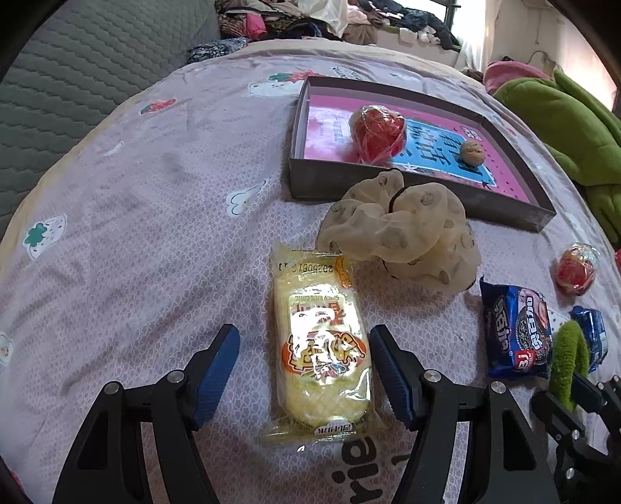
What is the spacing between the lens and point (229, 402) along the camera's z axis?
9.2 cm

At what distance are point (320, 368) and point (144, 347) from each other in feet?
0.310

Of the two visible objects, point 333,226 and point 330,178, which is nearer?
point 333,226

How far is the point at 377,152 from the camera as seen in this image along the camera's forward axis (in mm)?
170

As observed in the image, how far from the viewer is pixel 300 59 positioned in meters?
0.422

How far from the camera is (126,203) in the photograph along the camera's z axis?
159mm

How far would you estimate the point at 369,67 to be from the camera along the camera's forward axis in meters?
0.406

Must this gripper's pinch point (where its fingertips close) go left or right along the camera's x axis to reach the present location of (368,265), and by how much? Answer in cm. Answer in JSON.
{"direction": "right", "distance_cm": 3.6}

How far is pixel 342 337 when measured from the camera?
0.097m

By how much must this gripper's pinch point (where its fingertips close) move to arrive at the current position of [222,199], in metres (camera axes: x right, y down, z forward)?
(-0.060, -0.083, 0.030)

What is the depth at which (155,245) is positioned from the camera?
0.137 m

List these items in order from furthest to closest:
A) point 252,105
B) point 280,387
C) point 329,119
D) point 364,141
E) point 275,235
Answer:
point 252,105 → point 329,119 → point 364,141 → point 275,235 → point 280,387

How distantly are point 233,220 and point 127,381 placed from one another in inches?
4.71

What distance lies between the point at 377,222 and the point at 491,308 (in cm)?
9.3

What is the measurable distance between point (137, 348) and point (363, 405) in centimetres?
11.8

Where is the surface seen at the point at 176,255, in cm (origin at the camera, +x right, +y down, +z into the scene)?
(-8.0, -0.7, 13.2)

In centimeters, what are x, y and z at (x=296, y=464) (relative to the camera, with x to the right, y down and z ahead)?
(-0.5, 8.9, 8.0)

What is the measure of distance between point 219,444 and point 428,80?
72.4 cm

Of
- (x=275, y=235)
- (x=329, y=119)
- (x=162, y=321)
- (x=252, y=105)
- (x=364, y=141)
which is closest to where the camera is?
(x=162, y=321)

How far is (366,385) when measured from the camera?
0.292ft

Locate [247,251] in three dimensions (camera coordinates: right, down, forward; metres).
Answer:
(-0.034, -0.009, 0.136)

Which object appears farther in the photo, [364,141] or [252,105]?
[252,105]

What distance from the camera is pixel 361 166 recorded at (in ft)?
0.492

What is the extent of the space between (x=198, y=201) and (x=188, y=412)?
144 millimetres

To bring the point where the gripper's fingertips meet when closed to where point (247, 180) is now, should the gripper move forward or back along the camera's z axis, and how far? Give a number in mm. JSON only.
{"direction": "forward", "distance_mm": 43}

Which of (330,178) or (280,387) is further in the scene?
(330,178)

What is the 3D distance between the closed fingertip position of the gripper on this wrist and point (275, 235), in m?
0.059
